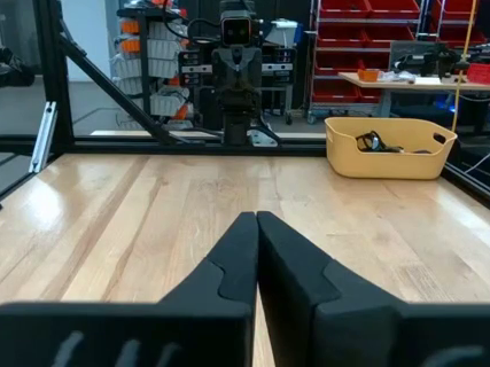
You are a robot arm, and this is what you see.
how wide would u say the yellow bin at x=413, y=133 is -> 19.5cm
